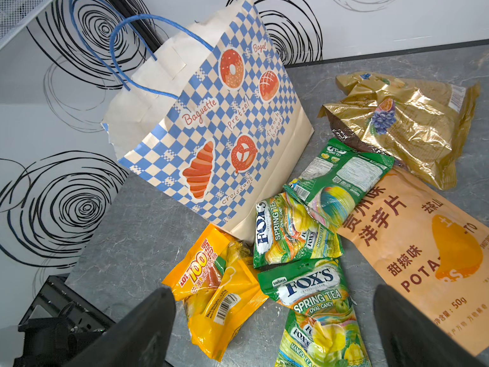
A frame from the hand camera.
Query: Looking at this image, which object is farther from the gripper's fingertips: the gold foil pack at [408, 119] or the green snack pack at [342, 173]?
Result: The gold foil pack.
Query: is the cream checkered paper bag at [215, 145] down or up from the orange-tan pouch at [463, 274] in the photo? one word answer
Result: Up.
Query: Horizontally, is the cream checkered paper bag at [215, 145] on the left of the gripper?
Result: Yes.
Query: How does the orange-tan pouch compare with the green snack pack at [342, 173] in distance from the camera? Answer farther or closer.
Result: Closer.
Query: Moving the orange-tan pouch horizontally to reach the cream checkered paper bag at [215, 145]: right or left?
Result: Left.
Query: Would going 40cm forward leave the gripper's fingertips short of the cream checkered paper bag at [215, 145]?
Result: No.
